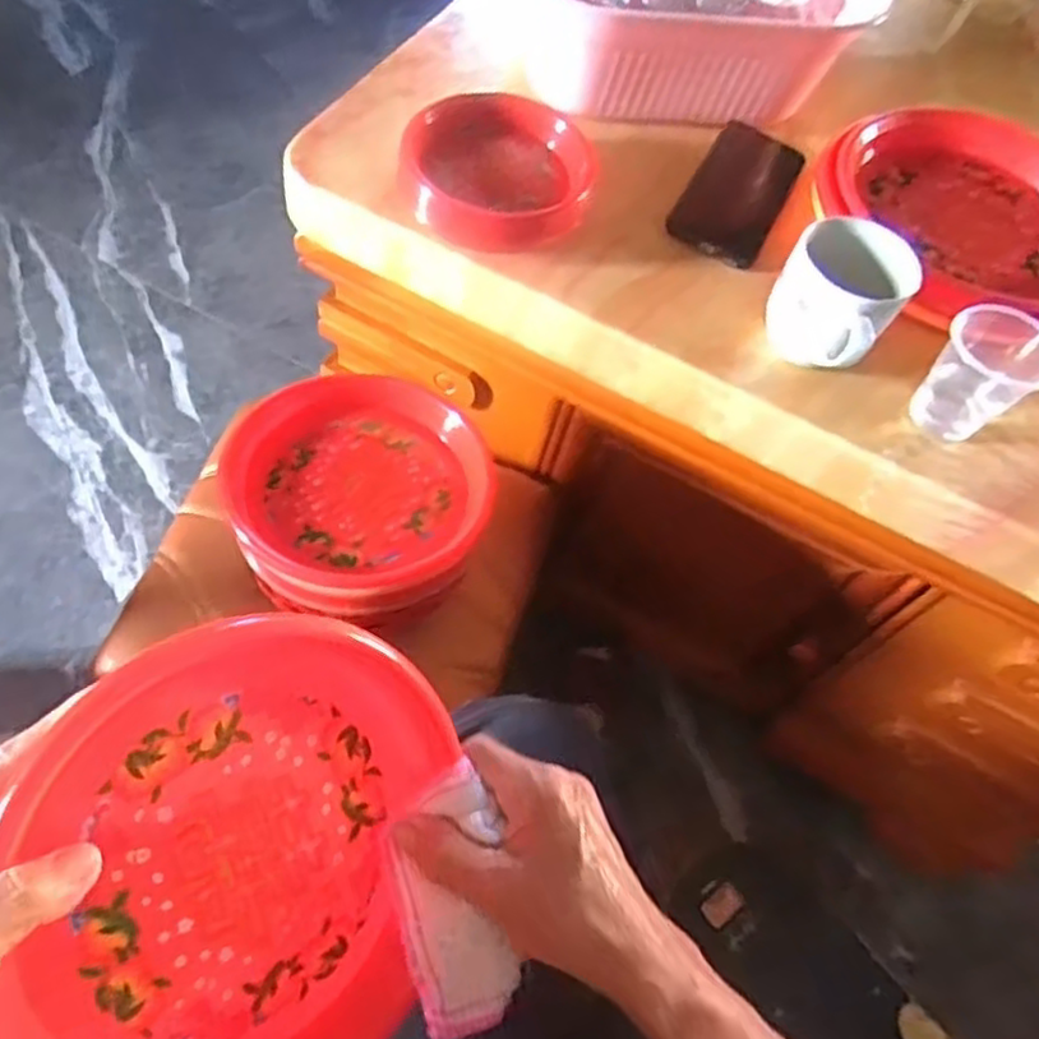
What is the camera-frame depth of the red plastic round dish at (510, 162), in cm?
65.5
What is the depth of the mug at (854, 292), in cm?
58.9
